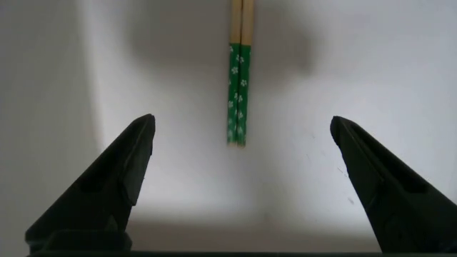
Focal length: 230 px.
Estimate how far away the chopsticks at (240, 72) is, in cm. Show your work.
True size: about 1.4 cm
Edges: (229, 72), (249, 73)
Apparent size = sqrt((249 - 229)^2 + (73 - 72)^2) = 20 px
Distance = focal length * true size / apparent size = 230 * 1.4 / 20 = 16.1 cm
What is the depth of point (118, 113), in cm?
18.2
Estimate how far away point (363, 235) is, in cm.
21.2
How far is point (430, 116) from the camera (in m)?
0.17
